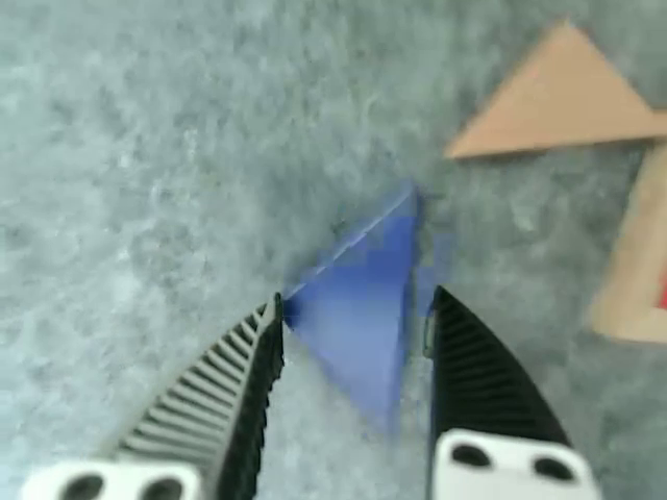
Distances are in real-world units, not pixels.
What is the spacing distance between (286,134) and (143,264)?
5.3 centimetres

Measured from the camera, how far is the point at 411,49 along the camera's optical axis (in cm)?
10.4

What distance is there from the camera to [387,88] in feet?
0.352

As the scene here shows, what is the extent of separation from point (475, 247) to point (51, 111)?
11.0 cm

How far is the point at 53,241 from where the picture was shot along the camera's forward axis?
128 millimetres

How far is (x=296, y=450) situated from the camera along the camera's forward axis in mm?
149

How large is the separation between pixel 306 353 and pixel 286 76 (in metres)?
0.074

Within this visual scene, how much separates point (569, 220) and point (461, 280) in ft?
0.097

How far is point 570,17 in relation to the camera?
100 mm

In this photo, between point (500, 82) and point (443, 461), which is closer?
point (443, 461)

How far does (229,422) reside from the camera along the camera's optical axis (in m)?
0.084

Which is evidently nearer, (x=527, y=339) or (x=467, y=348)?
(x=467, y=348)

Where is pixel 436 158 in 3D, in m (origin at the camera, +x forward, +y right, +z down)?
(0.112, 0.026, -0.021)

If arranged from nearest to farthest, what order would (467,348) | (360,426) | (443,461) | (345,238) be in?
(443,461) → (467,348) → (345,238) → (360,426)

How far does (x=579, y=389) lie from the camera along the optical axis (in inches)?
5.39

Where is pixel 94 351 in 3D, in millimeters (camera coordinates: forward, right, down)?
(139, -67, 30)

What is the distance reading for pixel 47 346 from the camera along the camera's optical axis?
0.455ft

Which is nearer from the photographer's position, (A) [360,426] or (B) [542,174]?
(B) [542,174]

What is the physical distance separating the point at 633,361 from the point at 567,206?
0.174 feet

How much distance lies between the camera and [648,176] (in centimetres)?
10.9

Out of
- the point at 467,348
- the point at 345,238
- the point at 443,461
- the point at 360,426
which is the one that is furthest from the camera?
the point at 360,426

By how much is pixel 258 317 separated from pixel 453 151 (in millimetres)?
60

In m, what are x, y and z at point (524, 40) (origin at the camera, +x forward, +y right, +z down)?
(0.102, 0.043, -0.045)
